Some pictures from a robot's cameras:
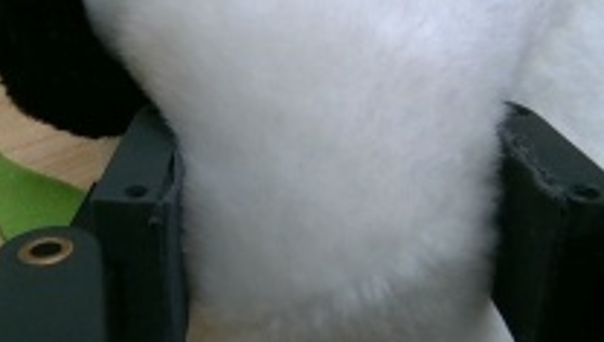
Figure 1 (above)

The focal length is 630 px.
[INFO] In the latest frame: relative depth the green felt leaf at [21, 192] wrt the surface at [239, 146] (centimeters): 3.5
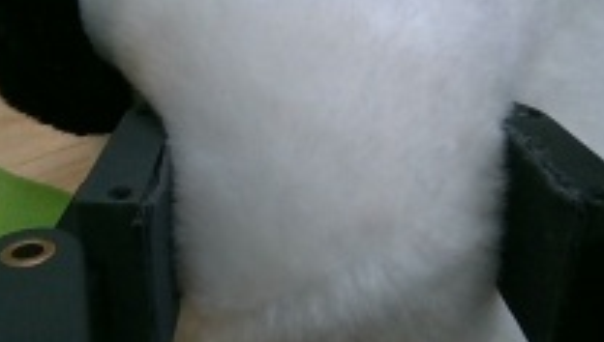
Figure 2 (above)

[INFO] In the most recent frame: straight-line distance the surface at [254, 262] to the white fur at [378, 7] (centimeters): 4.2
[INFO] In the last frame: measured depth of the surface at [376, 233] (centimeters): 9.5
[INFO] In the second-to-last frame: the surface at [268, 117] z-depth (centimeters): 8.9
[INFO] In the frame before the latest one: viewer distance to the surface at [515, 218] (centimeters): 8.2
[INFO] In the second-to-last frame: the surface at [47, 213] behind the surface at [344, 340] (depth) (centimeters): 2.7
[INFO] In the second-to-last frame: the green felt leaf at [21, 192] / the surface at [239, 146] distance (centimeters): 6.0
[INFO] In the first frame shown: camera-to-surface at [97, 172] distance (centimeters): 16.1
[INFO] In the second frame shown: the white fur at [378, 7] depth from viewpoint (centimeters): 9.0
